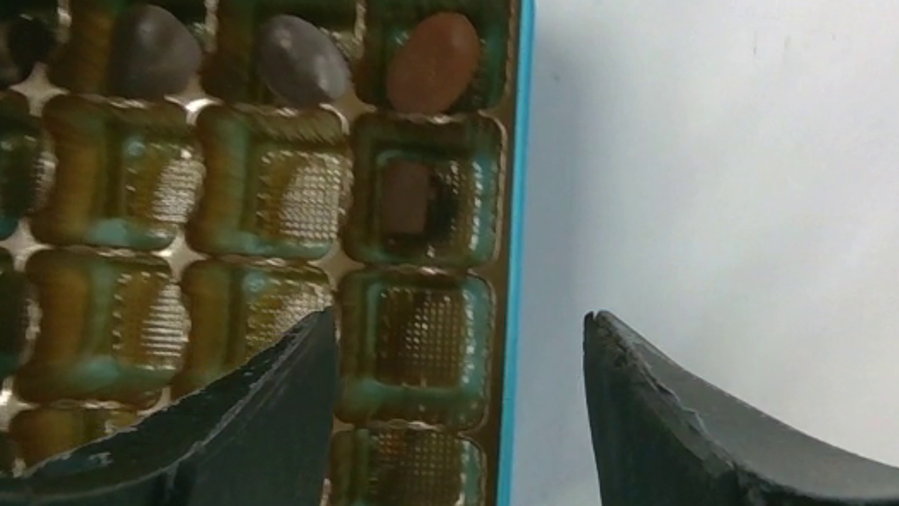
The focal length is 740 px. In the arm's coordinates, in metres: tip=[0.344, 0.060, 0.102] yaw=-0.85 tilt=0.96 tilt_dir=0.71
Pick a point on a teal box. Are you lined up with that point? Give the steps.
Teal box: at (89, 229)
Going straight down, the gripper lands at: (455, 315)
Offset right in the picture ≈ -0.112 m
Offset up in the picture ≈ 0.025 m
Picture right, in the arm's axes = (cos(yaw), sin(yaw)) = (cos(-0.85), sin(-0.85)) = (0.660, -0.751)
Picture up, in the arm's axes = (-sin(yaw), cos(yaw)) = (0.751, 0.660)
Move = offset right · picture right + offset up · picture up = -0.112 · (0.660, -0.751) + 0.025 · (0.751, 0.660) = (-0.055, 0.101) m
Target = tip + move = (0.344, 0.060) + (-0.055, 0.101) = (0.289, 0.161) m
Length of the move = √((-0.055)² + 0.101²) = 0.115 m
Lined up (within 0.02 m)? 0.115 ≥ 0.02, so no
